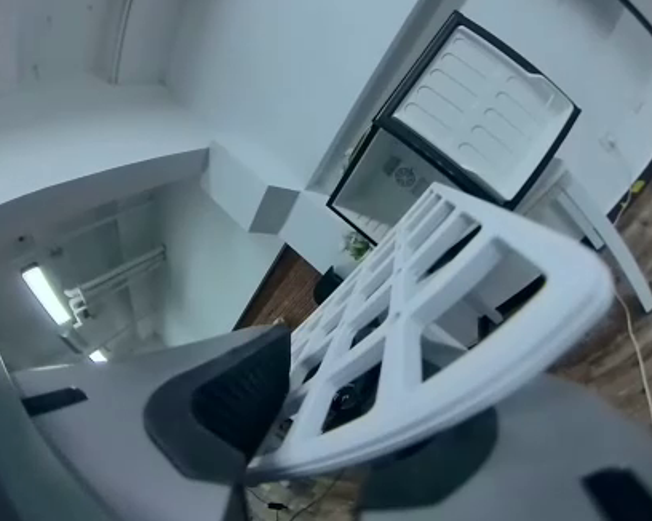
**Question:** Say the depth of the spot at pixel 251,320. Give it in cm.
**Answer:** around 251 cm

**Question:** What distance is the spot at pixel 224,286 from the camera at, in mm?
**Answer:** around 2225 mm

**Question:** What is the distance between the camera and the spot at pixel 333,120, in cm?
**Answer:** around 103 cm

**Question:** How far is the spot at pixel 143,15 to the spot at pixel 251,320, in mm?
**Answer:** around 2744 mm

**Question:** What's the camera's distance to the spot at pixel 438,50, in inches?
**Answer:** around 17 in

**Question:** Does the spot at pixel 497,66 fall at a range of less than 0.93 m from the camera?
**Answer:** yep

